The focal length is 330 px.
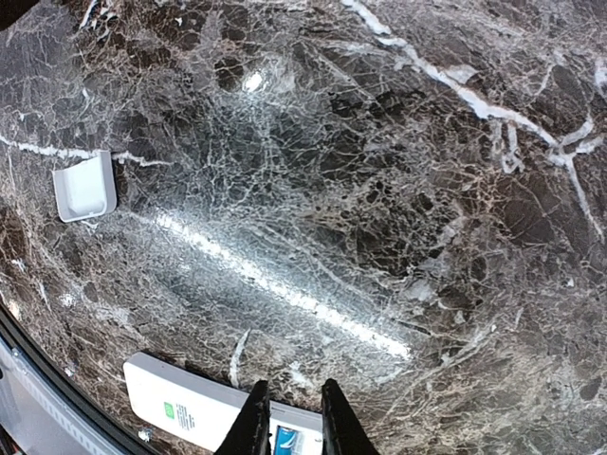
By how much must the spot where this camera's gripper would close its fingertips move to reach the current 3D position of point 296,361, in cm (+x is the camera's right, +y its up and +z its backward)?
(0.1, -1.8, -6.8)

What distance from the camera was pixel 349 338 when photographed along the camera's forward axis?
0.494 feet

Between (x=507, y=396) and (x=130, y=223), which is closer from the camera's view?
(x=507, y=396)

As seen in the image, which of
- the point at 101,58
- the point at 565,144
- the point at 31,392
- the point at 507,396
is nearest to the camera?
the point at 565,144

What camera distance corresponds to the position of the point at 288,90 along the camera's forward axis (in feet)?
0.441

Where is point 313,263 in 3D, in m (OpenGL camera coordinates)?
(0.009, -0.016, -0.148)

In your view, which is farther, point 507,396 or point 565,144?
point 507,396

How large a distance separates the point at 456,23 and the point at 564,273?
123mm

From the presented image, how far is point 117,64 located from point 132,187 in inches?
2.98

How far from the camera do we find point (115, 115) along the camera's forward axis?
0.535ft

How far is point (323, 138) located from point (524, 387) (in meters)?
0.165

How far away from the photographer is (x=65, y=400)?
257mm

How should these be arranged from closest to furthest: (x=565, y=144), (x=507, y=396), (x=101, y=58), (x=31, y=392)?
(x=565, y=144) → (x=507, y=396) → (x=101, y=58) → (x=31, y=392)

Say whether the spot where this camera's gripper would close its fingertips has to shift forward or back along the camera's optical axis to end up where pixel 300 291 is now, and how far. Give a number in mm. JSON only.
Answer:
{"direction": "forward", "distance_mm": 59}

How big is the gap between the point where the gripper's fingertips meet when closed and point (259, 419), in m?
0.028

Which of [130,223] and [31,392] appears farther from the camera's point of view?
[31,392]

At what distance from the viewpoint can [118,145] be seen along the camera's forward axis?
6.55 inches

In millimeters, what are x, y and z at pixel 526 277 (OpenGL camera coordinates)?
(106, -22, -121)

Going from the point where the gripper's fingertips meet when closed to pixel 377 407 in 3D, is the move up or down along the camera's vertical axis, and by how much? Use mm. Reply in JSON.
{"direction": "down", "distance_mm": 45}

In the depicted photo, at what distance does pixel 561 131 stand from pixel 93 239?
0.876ft

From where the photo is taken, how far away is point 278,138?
0.461ft

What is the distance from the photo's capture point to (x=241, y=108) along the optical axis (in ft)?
0.466

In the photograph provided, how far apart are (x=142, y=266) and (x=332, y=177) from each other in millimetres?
122

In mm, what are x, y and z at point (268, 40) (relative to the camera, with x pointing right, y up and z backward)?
(-12, 86, -132)

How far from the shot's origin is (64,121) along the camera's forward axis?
17.7 cm

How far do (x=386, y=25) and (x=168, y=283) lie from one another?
0.567 feet

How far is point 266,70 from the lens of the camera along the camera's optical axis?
13.5 centimetres
